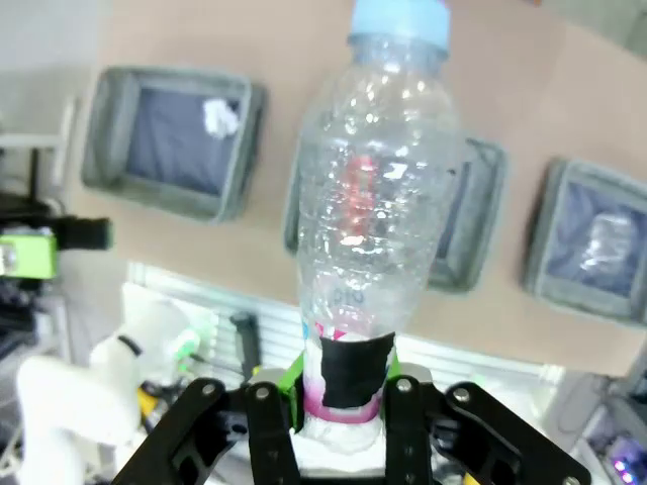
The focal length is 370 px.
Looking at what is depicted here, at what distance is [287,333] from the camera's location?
785mm

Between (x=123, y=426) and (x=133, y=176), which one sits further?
(x=133, y=176)

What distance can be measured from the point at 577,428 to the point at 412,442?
7.216ft

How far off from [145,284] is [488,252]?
28.91 inches

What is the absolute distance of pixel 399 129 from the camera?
0.082 metres

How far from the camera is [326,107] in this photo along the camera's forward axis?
91 millimetres

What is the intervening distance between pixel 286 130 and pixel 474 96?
29.5 centimetres

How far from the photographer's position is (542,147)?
1.630 ft

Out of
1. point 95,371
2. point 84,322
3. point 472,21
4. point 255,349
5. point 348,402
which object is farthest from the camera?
point 84,322

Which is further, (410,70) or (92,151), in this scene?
(92,151)

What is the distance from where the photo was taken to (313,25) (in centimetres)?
51.0

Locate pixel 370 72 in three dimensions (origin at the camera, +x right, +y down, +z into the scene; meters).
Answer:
(0.013, -0.046, 0.087)

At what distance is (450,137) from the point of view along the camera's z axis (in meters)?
0.084

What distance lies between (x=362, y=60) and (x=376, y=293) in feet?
0.202

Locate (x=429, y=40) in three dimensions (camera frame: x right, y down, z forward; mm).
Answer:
(29, -56, 84)

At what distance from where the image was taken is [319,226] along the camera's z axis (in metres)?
0.095

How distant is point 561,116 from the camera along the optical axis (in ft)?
1.575

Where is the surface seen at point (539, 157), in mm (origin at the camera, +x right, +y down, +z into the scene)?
(342, -148, 501)

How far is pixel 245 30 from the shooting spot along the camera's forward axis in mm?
525

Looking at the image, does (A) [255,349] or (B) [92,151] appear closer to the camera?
(B) [92,151]

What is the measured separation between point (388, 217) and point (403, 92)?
3.1cm

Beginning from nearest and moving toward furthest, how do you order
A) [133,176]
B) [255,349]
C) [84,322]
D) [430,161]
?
1. [430,161]
2. [133,176]
3. [255,349]
4. [84,322]

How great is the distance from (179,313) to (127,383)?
259 mm
